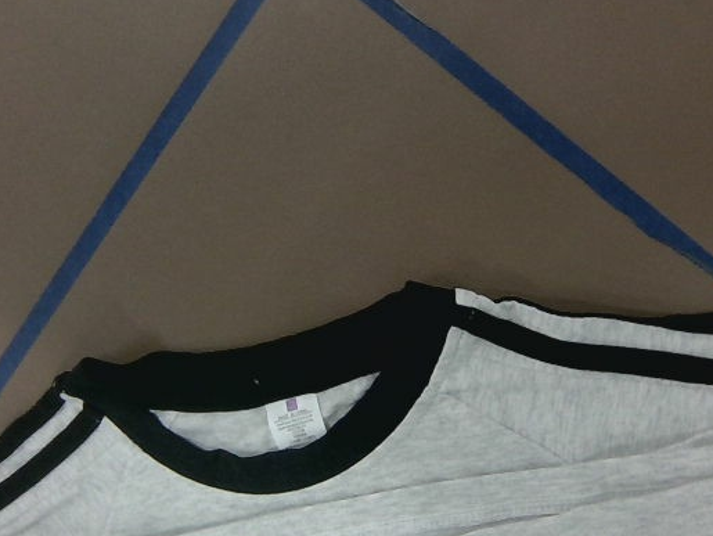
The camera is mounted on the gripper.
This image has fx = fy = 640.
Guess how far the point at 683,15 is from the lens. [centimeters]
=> 24.7 cm.
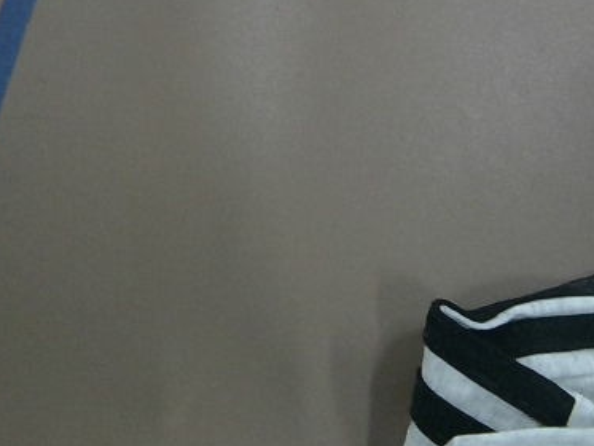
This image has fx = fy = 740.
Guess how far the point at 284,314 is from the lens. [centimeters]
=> 23.4 cm.
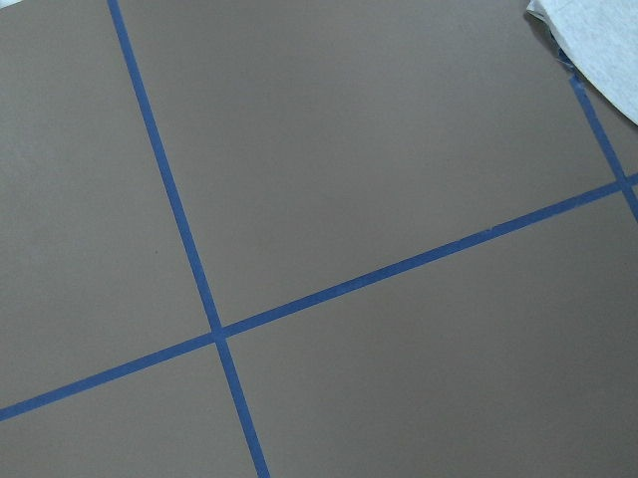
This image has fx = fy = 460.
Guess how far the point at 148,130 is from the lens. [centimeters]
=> 46.2 cm.
